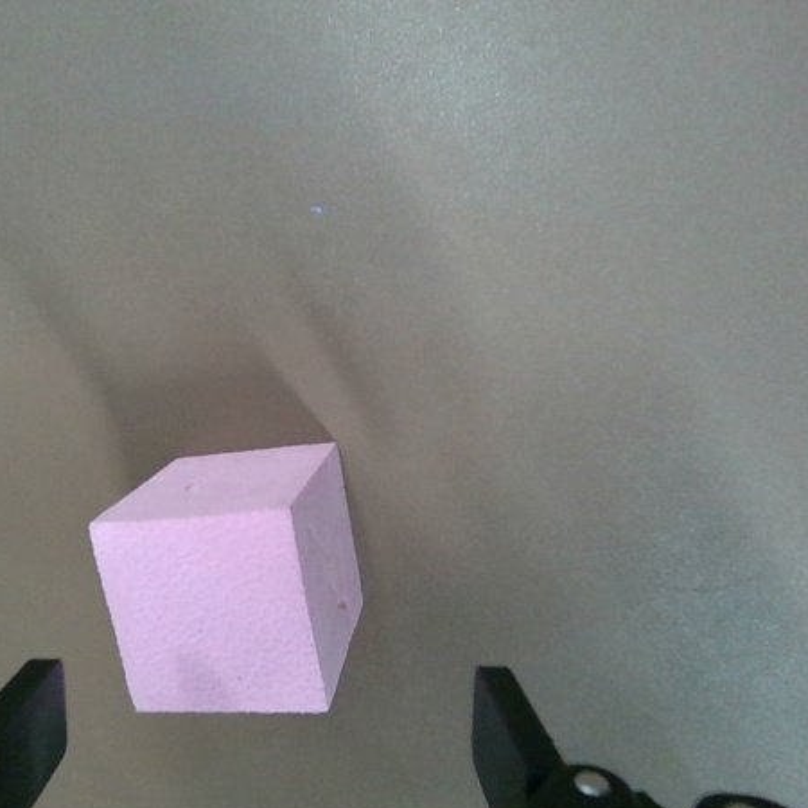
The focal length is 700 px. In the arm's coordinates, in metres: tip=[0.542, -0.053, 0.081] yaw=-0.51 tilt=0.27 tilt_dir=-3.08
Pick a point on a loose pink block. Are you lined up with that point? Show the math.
Loose pink block: at (228, 582)
Spot straight below the gripper: (297, 647)
Offset right in the picture: about -0.018 m
Offset up in the picture: about 0.018 m
Picture right, in the arm's axes = (cos(yaw), sin(yaw)) = (cos(-0.51), sin(-0.51)) = (0.873, -0.488)
Picture up, in the arm's axes = (-sin(yaw), cos(yaw)) = (0.488, 0.873)
Move = offset right * picture right + offset up * picture up = -0.018 * (0.873, -0.488) + 0.018 * (0.488, 0.873) = (-0.007, 0.024) m
New position = tip + move = (0.542, -0.053) + (-0.007, 0.024) = (0.535, -0.029) m
Length of the move = sqrt((-0.007)^2 + 0.024^2) = 0.025 m
Lined up (within 0.02 m)? 0.025 >= 0.02, so no
